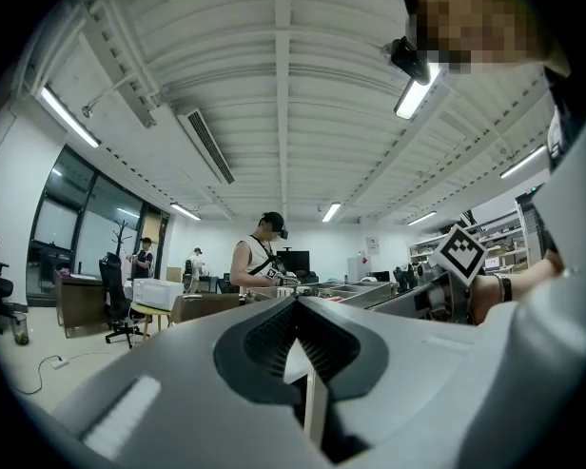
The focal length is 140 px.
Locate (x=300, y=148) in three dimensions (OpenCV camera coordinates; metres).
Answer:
(0.117, -1.412, 2.123)

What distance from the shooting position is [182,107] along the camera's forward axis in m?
1.19

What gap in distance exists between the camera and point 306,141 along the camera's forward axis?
6.516 ft

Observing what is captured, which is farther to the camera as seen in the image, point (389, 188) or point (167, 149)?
point (389, 188)

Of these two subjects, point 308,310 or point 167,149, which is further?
point 167,149

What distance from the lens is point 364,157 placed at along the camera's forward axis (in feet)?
7.25

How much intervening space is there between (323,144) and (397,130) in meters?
1.22

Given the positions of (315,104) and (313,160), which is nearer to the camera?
(315,104)

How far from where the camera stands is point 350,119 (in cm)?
157.2

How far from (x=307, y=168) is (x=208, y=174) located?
186.1cm

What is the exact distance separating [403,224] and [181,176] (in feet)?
22.18

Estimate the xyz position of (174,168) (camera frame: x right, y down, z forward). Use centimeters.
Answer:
(-219.3, -117.0, 203.4)

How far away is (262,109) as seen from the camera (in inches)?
59.06

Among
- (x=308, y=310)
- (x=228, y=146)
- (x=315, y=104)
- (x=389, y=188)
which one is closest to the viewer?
(x=308, y=310)

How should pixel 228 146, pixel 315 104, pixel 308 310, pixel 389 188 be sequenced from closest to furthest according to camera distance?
pixel 308 310, pixel 315 104, pixel 228 146, pixel 389 188

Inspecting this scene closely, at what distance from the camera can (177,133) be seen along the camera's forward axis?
1.38m

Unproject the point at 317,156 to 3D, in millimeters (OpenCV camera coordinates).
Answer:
(427, -1366, 2277)

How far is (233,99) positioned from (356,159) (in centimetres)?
219.6

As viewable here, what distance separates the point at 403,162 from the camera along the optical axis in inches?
83.95

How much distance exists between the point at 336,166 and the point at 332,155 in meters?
0.27

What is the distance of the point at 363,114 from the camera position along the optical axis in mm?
1466

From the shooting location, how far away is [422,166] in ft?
7.04

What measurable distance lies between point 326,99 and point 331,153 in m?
0.95
